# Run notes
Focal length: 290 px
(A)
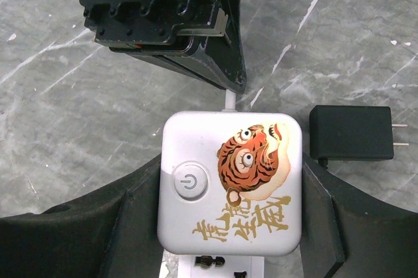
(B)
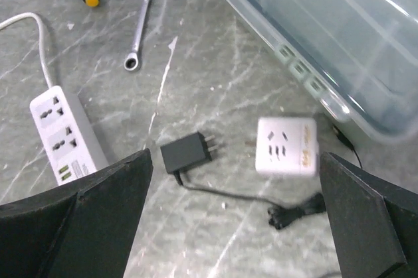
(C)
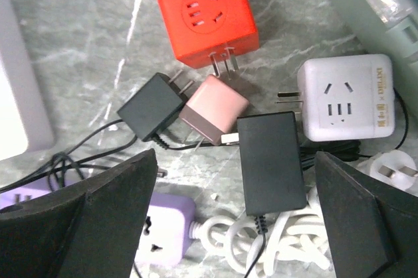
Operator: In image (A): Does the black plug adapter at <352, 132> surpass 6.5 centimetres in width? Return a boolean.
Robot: false
